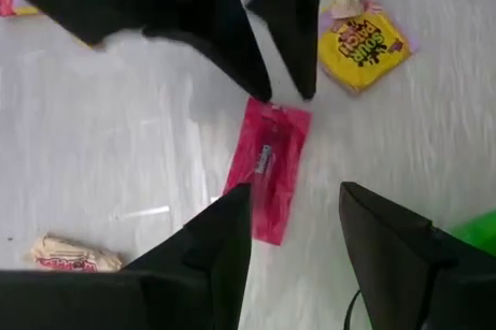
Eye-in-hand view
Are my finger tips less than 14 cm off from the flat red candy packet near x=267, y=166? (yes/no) no
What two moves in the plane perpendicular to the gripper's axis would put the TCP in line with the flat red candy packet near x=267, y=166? 0.8 cm left; 6.0 cm down
